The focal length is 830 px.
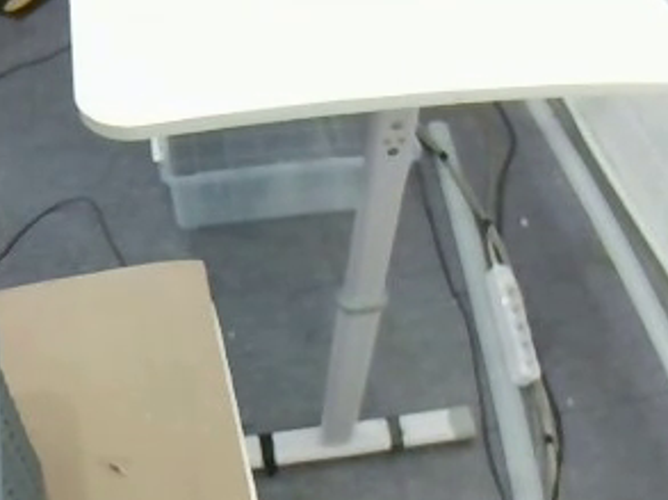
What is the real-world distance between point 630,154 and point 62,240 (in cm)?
120.6

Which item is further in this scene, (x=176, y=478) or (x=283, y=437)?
(x=283, y=437)

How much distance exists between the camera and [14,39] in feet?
6.858

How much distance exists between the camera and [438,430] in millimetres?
1422

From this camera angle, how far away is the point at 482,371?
153.8 cm

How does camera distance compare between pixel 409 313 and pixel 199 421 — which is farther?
pixel 409 313

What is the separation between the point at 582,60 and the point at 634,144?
106.8 centimetres

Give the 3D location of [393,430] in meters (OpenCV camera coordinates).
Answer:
(0.105, 0.308, 1.415)

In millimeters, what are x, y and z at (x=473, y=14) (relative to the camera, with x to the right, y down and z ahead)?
(128, -214, 730)

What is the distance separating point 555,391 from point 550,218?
440 mm

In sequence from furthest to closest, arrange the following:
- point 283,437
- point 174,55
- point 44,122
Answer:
point 44,122
point 283,437
point 174,55

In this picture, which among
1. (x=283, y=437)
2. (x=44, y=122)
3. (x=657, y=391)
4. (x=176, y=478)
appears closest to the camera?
(x=176, y=478)

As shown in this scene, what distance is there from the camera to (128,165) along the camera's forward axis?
1.806m

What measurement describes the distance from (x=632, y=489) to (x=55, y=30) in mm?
1789

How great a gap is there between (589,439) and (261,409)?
605 millimetres

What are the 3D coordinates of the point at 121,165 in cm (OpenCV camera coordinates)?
(-46.5, -19.4, 180.5)

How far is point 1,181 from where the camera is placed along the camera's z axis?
1.761 m

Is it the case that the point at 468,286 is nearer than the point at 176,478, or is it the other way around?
the point at 176,478

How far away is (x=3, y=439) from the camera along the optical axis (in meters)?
0.317

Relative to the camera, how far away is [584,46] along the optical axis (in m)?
0.711

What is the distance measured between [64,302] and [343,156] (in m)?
1.236

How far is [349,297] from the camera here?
1042 mm

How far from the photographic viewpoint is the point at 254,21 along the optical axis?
2.311 feet
